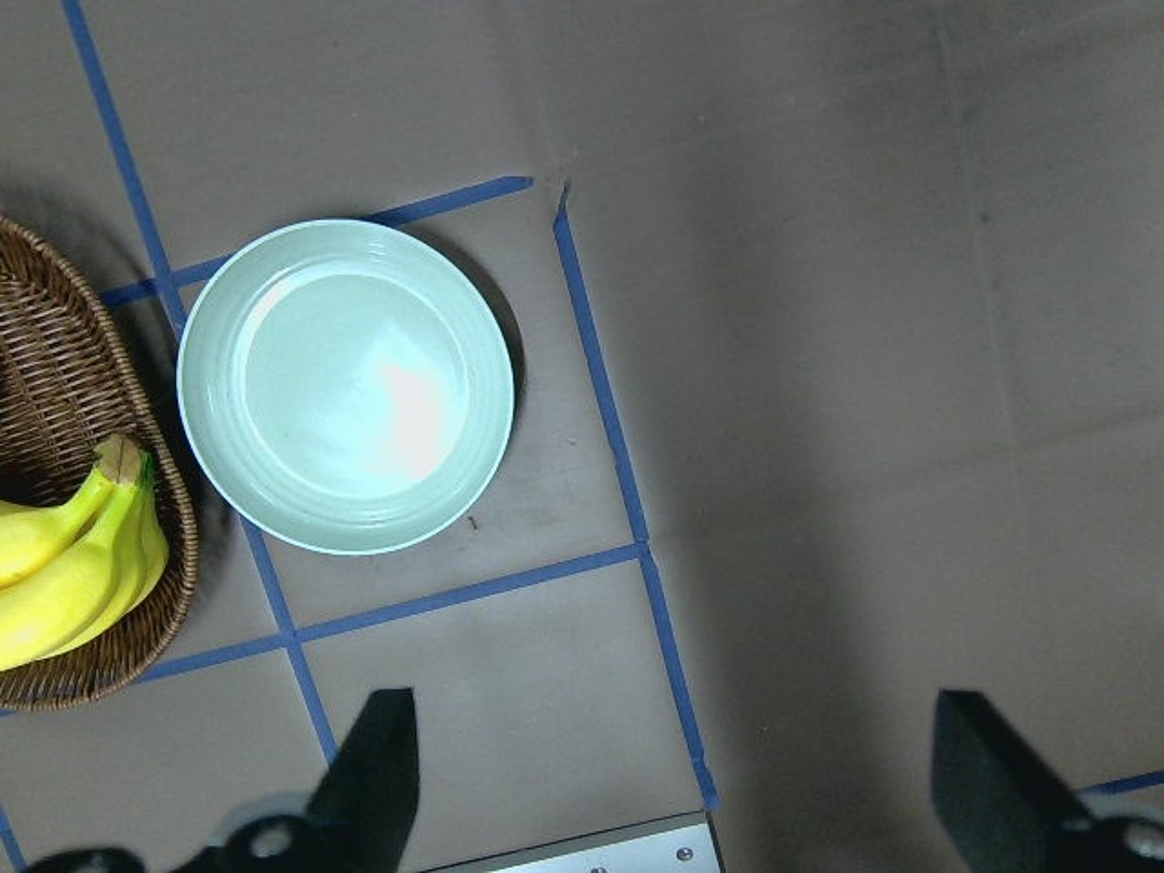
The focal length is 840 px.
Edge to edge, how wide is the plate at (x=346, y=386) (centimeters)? 19.5 centimeters.
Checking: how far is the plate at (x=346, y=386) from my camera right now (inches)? 20.1 inches.
